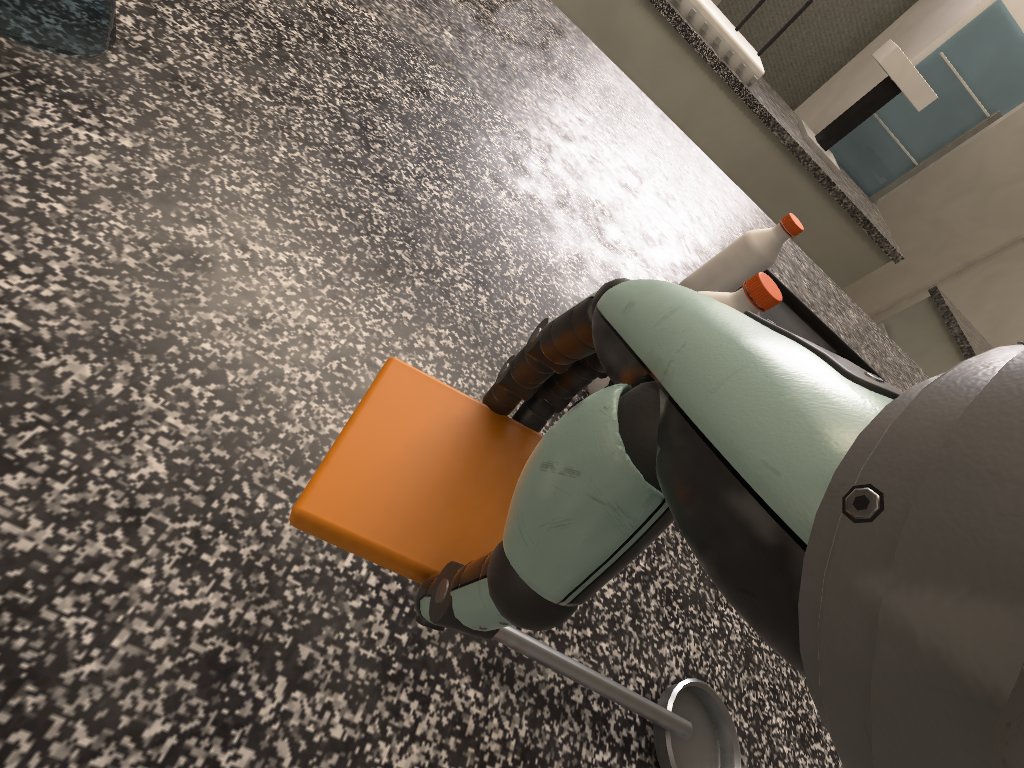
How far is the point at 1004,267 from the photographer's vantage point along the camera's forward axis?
4122mm

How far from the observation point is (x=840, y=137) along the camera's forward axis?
2769 mm

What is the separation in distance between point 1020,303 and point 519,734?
17.685 feet

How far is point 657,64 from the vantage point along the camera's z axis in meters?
2.516

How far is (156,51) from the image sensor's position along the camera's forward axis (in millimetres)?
457

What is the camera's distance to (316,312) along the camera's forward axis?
1.385 feet

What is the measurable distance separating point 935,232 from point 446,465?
5725mm

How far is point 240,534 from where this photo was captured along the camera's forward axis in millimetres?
313

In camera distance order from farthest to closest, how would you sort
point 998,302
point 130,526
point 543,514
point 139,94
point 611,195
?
point 998,302, point 611,195, point 139,94, point 130,526, point 543,514

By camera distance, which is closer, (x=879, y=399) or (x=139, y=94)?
(x=879, y=399)

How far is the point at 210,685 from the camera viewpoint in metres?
0.271

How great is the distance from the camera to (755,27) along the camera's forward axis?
136.77 inches

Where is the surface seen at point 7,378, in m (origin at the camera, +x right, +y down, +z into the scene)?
(-0.294, -0.003, 0.284)

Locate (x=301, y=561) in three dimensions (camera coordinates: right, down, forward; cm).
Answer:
(-14.1, 11.9, 32.5)

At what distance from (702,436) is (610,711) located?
426mm

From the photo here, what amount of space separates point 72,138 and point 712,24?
286.6 cm

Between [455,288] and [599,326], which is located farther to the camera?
[455,288]

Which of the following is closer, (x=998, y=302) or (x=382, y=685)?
(x=382, y=685)

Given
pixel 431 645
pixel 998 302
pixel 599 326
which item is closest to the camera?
pixel 599 326

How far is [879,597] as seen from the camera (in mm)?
44

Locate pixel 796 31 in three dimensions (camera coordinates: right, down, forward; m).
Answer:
(2.004, -2.483, 3.431)

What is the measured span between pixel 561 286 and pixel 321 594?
18.60 inches

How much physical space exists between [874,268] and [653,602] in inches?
130.82
